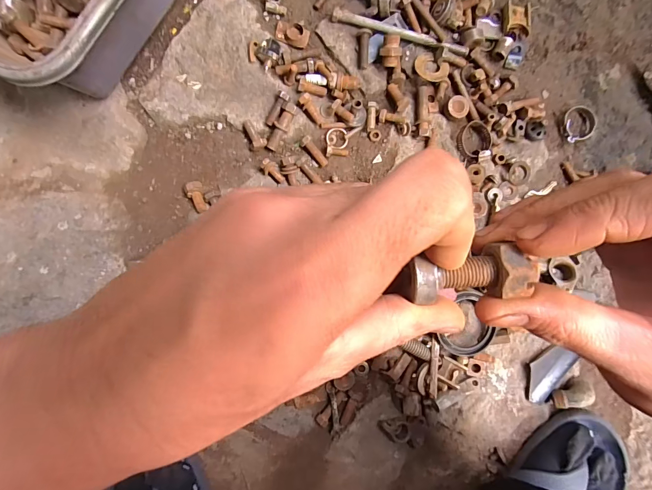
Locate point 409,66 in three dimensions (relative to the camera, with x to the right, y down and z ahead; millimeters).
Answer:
(94, -201, 401)

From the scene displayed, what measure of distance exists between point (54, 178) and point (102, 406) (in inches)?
15.77

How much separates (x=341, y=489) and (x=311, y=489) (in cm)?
3.7

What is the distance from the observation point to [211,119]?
1.280ft

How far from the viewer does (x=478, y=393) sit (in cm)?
41.5

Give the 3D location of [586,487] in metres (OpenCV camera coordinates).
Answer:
(0.276, 0.257, 0.378)

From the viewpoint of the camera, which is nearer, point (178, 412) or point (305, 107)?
point (178, 412)

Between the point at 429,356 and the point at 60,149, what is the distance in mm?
466

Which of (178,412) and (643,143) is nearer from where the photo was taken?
(178,412)

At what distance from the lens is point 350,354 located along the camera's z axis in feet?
0.371

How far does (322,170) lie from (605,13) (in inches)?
14.89

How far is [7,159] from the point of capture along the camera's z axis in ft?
1.251

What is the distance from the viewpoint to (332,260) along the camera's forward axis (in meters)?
0.078

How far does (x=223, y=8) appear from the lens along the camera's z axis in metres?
0.382

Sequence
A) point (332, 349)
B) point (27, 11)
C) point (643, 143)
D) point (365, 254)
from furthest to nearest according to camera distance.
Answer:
point (643, 143), point (27, 11), point (332, 349), point (365, 254)

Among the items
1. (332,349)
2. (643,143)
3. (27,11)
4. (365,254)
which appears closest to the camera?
(365,254)

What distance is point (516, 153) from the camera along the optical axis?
41.2 centimetres

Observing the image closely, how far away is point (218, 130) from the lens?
1.295 feet

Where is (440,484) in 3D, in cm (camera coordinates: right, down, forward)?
(13.8, 28.7, 42.8)

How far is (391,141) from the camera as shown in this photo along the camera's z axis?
40.8 cm

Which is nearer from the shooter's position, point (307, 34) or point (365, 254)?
point (365, 254)

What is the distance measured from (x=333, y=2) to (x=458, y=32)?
0.475ft

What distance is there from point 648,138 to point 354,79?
13.71 inches
